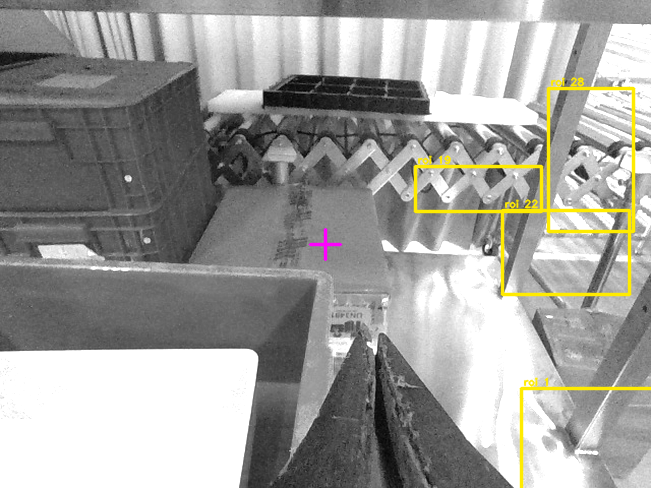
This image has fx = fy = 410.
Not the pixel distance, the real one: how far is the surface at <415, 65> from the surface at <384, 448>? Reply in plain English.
The distance is about 159.2 centimetres.
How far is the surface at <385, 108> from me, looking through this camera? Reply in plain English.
The surface at <385, 108> sits about 110.5 centimetres away.
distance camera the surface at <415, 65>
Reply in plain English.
Roughly 146.9 centimetres.
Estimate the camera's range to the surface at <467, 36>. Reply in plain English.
138.7 centimetres, roughly.
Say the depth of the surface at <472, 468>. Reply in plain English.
About 6.2 centimetres from the camera.
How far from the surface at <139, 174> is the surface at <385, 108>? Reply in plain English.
roughly 72.1 centimetres
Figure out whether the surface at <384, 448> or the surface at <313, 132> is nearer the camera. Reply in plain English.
That would be the surface at <384, 448>.
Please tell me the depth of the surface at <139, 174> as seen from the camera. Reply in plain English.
Around 59.6 centimetres.
